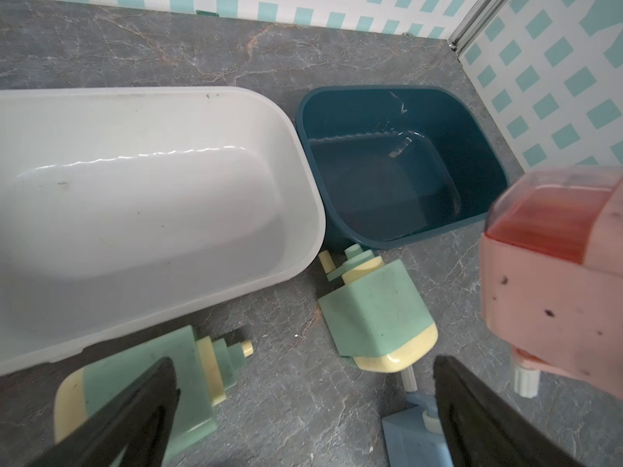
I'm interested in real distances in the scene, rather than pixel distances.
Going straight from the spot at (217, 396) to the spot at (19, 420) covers 14 cm.
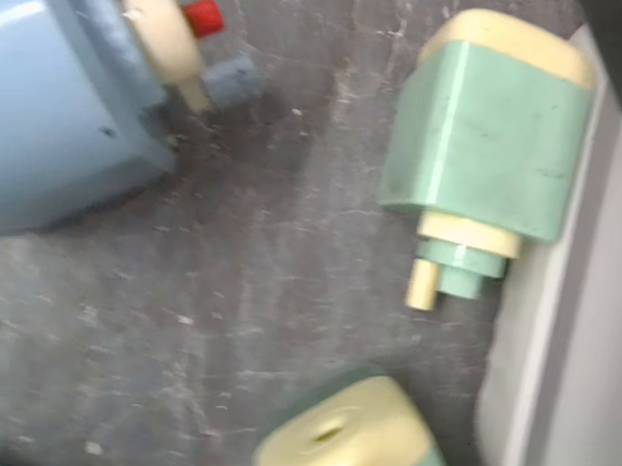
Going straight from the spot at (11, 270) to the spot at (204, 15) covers 12 cm.
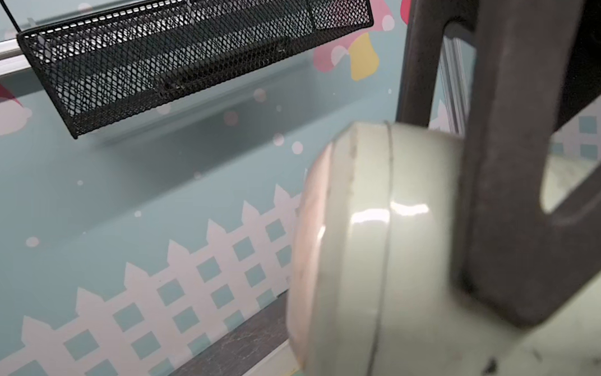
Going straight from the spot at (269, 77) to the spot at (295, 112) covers 7 cm.
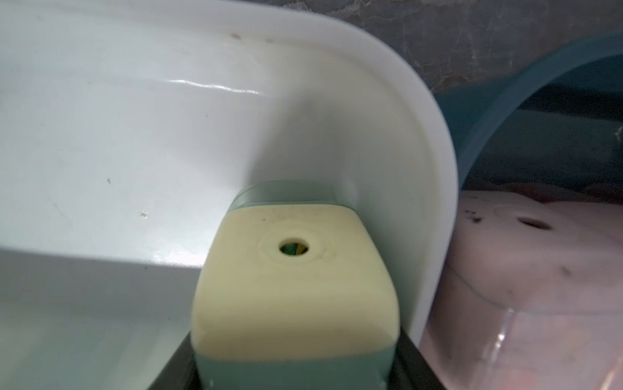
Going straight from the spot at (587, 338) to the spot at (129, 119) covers 19 cm.
